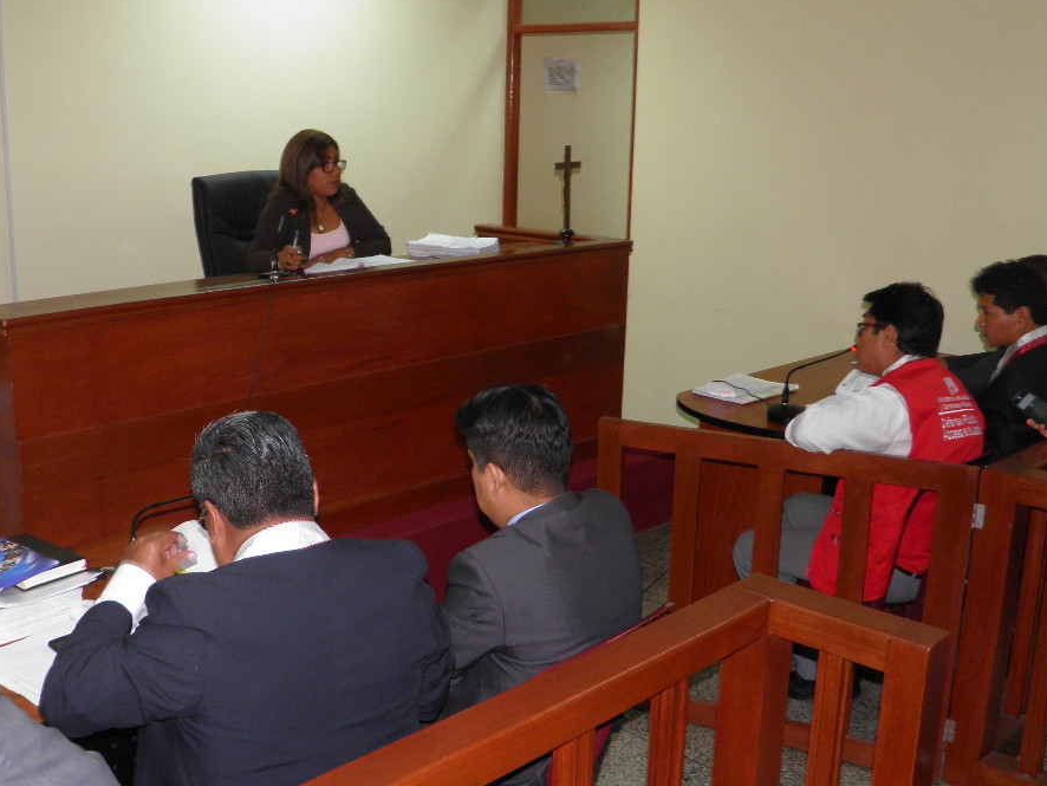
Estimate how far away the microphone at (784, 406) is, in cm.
409.2
